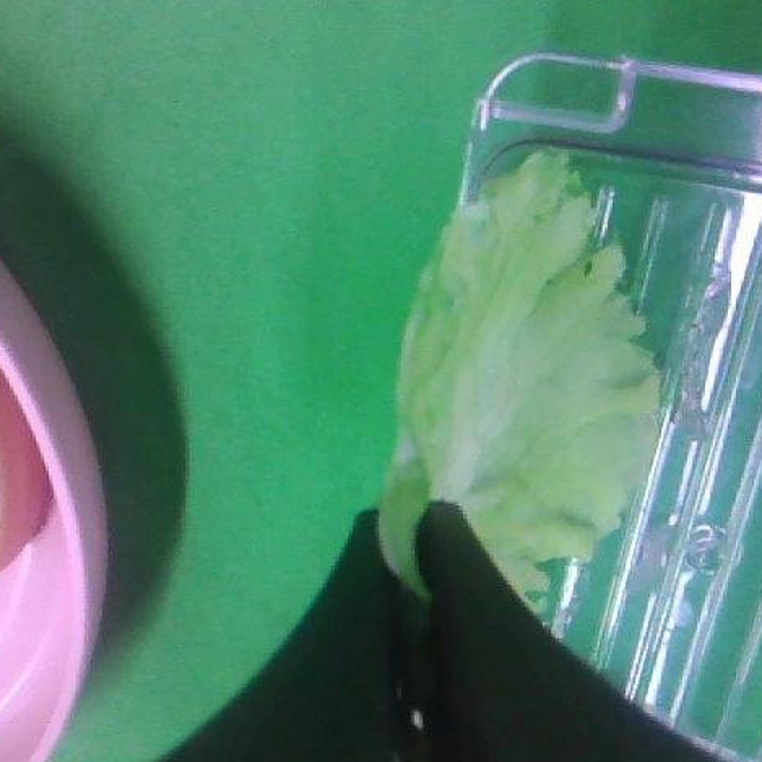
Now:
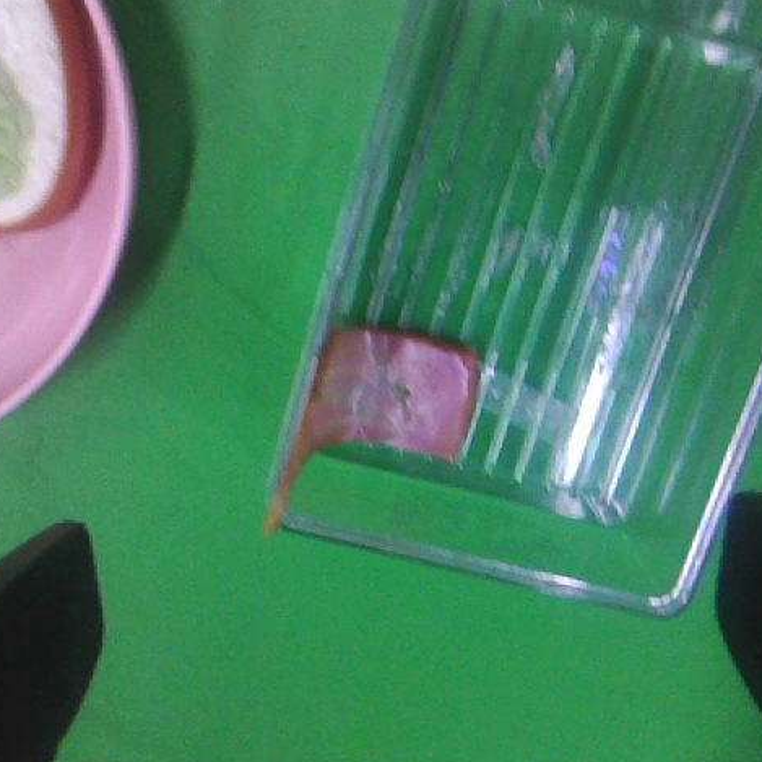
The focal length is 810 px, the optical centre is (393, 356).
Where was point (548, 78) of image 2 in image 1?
[699, 312]
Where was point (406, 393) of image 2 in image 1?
hidden
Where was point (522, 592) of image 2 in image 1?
out of view
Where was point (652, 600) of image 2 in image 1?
out of view
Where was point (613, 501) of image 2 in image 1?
out of view
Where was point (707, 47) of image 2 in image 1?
out of view
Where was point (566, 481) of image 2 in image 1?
out of view
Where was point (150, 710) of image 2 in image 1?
out of view
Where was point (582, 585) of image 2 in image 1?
out of view
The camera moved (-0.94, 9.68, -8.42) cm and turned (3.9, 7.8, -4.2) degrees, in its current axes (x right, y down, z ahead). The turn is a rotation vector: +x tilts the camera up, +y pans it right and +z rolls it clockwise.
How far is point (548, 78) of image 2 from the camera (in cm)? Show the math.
Match in image 1: (699, 312)
Lens distortion: small
Without the rotation = (699, 312) rotated by (-3.9, -7.8, 4.2) degrees = (579, 386)
Disparity in y = 386 - 78 = 308 px
Pixels from centre = 386 - 356 = 30 px
Depth = (focal length * move down - pixels from centre * move ahead) / disparity = (810 * 9.68 - 30 * (-8.42)) / 308 = (7840.8 - (-252.6)) / 308 = 8093.4 / 308 = 26.3 cm
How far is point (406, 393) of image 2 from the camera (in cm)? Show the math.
Match in image 1: hidden, so can't triangulate
Estimated depth ≈ 27.7 cm
